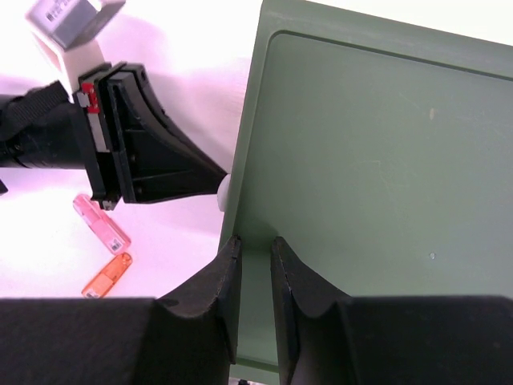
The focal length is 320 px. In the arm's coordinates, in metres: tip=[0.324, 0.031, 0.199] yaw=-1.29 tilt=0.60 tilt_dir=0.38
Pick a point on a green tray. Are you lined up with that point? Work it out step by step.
Green tray: at (374, 151)
Spot straight below the gripper: (256, 241)
Offset right in the image ≈ 0.052 m
Offset up in the image ≈ 0.042 m
Image right, in the arm's axes = (cos(yaw), sin(yaw)) = (cos(-1.29), sin(-1.29)) = (0.277, -0.961)
Image up, in the arm's axes = (-sin(yaw), cos(yaw)) = (0.961, 0.277)
Move = offset right · image right + offset up · image up = 0.052 · (0.277, -0.961) + 0.042 · (0.961, 0.277) = (0.055, -0.038) m
Goal = tip + move = (0.324, 0.031) + (0.055, -0.038) = (0.379, -0.007) m
Distance to move = √(0.055² + (-0.038)²) = 0.067 m
Lined up (within 0.02 m)? 0.067 ≥ 0.02, so no
